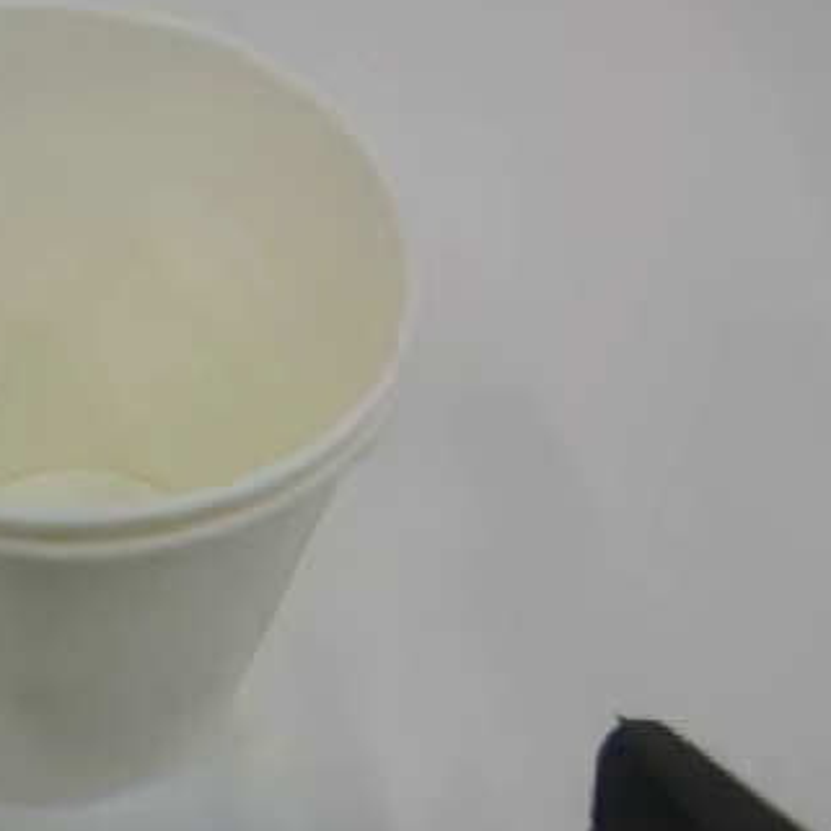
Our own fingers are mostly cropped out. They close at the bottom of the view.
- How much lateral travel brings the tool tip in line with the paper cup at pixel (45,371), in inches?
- Something like 1.2 inches to the left.
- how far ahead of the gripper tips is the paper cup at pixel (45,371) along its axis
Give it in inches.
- 3.0 inches ahead.
